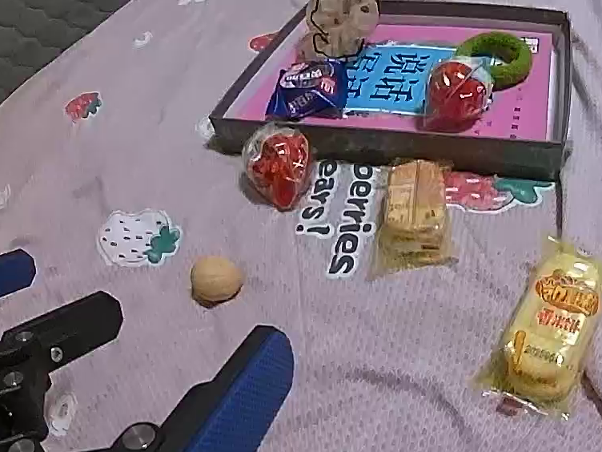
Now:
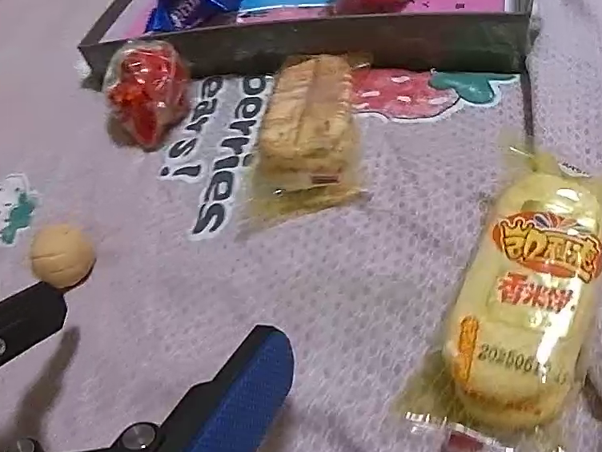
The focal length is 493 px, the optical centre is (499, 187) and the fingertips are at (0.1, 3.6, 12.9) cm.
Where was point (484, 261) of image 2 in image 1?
[529, 302]
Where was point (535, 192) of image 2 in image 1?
[561, 264]
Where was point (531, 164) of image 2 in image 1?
[559, 247]
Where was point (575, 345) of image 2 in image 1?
[579, 352]
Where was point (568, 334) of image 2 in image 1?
[576, 344]
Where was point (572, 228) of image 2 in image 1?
[581, 285]
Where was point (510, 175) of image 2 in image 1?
[546, 253]
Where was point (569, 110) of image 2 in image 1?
[586, 212]
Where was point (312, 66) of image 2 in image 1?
[415, 167]
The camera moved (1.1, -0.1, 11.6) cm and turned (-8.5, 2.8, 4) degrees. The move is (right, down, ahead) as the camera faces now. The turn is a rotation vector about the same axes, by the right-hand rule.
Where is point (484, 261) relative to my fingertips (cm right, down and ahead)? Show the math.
In image 1: (529, 302)
Lens distortion: too large to triangulate
Depth ≈ 15.0 cm
Right of the camera = (x - centre x) * depth / focal length = (484 - 499) * 15.0 / 493 = -0.5 cm
Down from the camera = (y - centre y) * depth / focal length = (261 - 187) * 15.0 / 493 = 2.3 cm
From the fingertips = (right, down, depth) - fingertips = (-0.5, 2.3, 15.0) - (0.1, 3.6, 12.9) = (-0.6, -1.3, 2.1) cm
Would closing now pinch that exact spot? no
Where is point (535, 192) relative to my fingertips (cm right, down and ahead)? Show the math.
In image 1: (561, 264)
Lens distortion: small
Corrected for the turn = (561, 264) rotated by (8.5, -2.8, -4) degrees = (539, 187)
Disparity in y = 187 - 192 = -5 px, too small to triangulate
Depth ≈ 16.4 cm
Right of the camera = (x - centre x) * depth / focal length = (535 - 499) * 16.4 / 493 = 1.2 cm
Down from the camera = (y - centre y) * depth / focal length = (192 - 187) * 16.4 / 493 = 0.2 cm
From the fingertips = (right, down, depth) - fingertips = (1.2, 0.2, 16.4) - (0.1, 3.6, 12.9) = (1.1, -3.4, 3.5) cm
Would closing now pinch that exact spot? no
